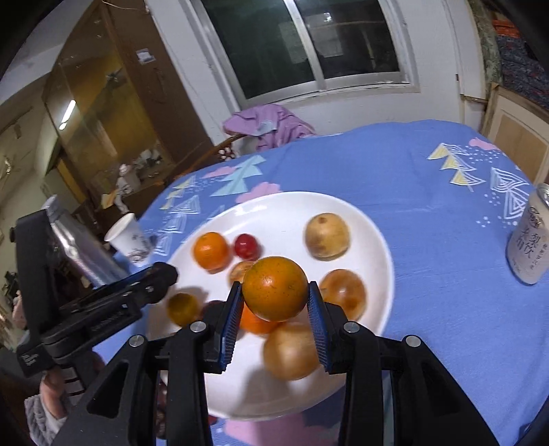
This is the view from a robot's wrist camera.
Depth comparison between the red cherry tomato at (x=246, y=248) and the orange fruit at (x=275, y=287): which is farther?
the red cherry tomato
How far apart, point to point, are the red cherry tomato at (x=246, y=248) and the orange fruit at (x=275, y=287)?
about 125 mm
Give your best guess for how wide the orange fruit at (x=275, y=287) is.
about 36 mm
